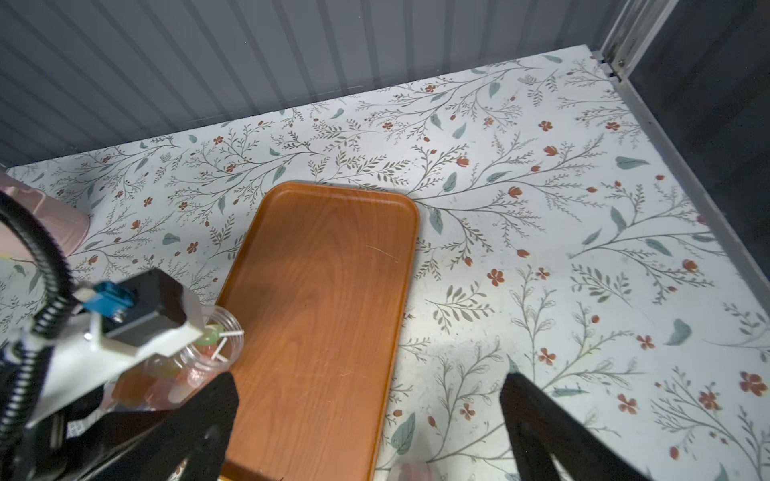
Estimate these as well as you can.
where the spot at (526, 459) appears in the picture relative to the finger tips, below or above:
below
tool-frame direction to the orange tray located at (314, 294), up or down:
down
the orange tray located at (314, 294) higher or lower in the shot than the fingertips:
higher
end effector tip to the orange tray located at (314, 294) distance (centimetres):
23.1
